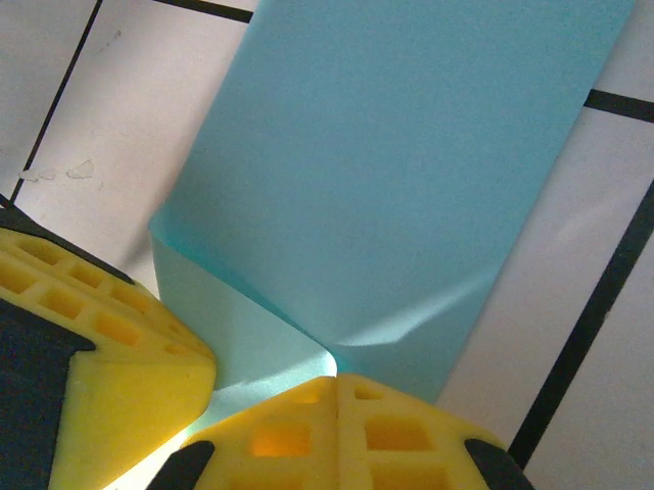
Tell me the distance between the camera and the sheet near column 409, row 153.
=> Approx. 98 mm.
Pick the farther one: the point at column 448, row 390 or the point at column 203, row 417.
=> The point at column 203, row 417.
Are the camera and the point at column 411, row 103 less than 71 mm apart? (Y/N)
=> N.
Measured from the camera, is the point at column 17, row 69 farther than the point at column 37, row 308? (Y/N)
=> Y.
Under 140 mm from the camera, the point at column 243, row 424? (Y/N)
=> Y.
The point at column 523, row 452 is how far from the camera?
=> Approx. 79 mm.
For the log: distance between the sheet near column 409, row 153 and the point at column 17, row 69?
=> Approx. 191 mm.
